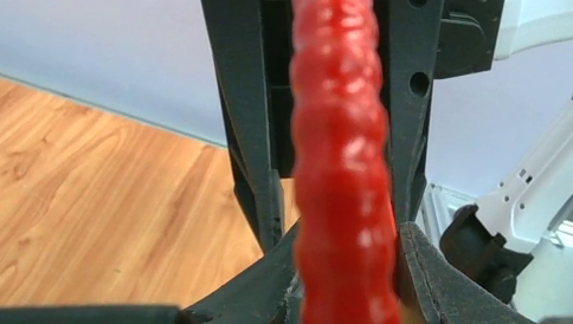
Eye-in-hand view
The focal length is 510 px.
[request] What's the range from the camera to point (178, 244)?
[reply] Around 57.5 centimeters
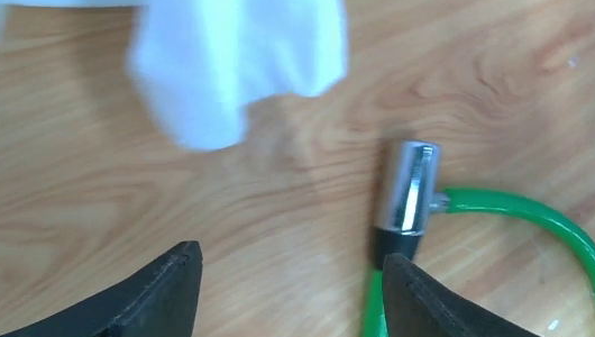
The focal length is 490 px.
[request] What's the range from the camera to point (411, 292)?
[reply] Around 10.8 centimeters
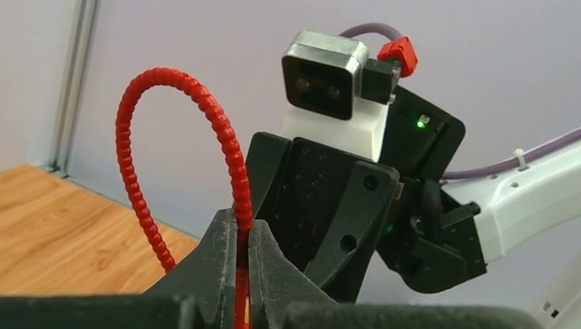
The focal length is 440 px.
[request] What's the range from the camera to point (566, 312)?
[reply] Around 41.8 centimeters
